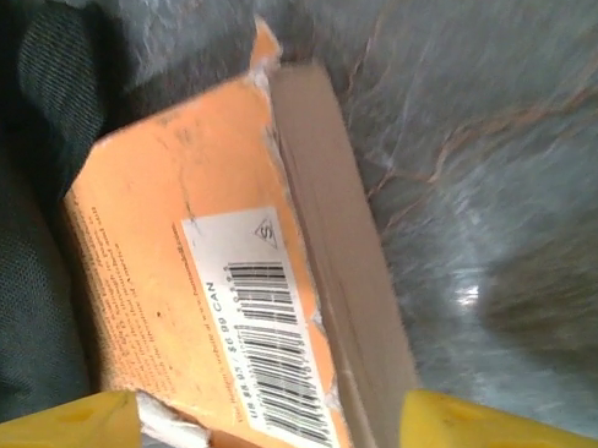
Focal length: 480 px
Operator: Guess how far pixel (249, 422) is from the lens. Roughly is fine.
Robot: about 12 cm
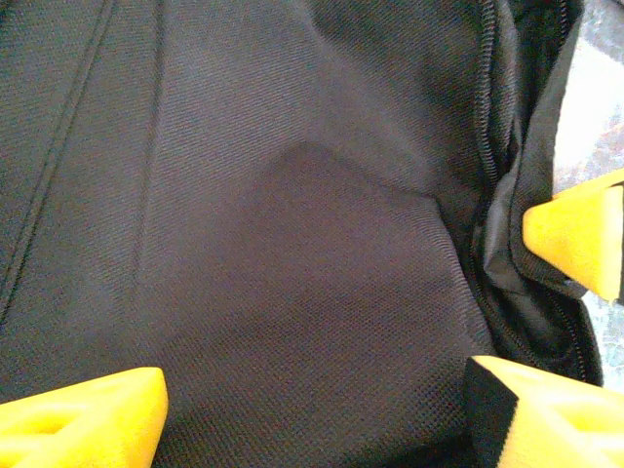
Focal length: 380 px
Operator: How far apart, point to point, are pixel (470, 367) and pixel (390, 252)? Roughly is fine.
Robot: about 5 cm
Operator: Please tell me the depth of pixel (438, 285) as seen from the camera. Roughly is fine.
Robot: about 12 cm
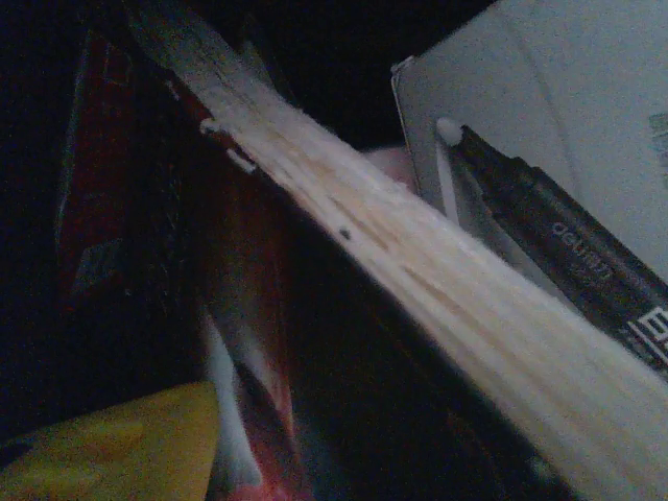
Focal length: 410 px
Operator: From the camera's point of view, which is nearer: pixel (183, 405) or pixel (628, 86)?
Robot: pixel (183, 405)
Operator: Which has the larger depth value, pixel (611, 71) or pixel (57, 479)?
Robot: pixel (611, 71)
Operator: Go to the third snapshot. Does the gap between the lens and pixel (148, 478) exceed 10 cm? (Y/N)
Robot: N
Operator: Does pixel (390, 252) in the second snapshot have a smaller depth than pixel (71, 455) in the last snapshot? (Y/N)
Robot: N
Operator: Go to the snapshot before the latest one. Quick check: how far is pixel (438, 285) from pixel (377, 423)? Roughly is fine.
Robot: about 5 cm
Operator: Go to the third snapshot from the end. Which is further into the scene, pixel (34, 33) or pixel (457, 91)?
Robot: pixel (34, 33)
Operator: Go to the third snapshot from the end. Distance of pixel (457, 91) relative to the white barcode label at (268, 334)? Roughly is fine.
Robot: about 6 cm
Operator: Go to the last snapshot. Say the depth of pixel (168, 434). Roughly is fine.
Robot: about 7 cm
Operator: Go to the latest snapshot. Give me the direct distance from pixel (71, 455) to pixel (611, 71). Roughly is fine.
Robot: about 14 cm
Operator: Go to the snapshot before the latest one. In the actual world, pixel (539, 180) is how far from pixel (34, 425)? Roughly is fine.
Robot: about 16 cm
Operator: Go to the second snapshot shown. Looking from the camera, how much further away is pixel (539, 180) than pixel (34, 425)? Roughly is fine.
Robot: about 7 cm
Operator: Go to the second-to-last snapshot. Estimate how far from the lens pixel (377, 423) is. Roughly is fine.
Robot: about 10 cm
